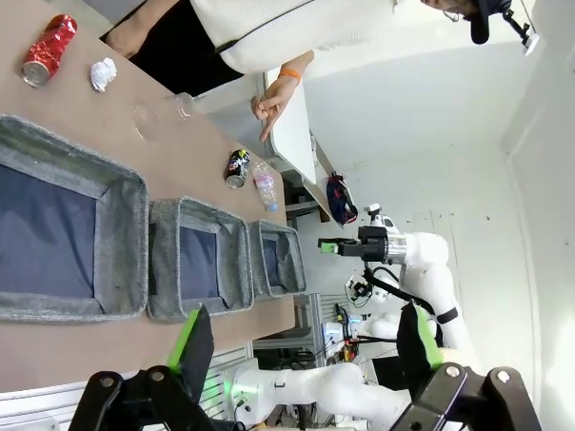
The surface at [371, 400] sits 0.83 meters from the camera.
The camera sees the surface at [445, 55] at a depth of 2.00 meters.
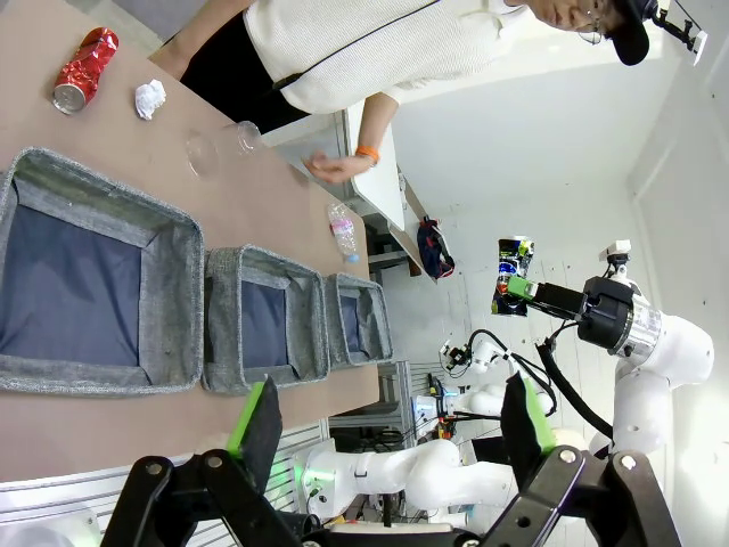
The surface at [256, 278] sits 0.75 meters from the camera.
The camera sees the surface at [71, 166] at a depth of 0.33 meters.
